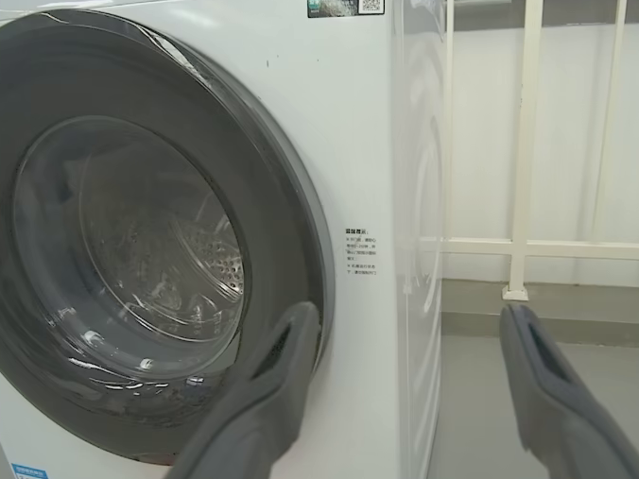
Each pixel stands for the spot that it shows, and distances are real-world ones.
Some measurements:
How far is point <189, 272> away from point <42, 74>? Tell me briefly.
roughly 24.2 centimetres
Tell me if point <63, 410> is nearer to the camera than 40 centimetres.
no
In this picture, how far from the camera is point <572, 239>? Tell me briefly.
Estimated at 130.8 centimetres.
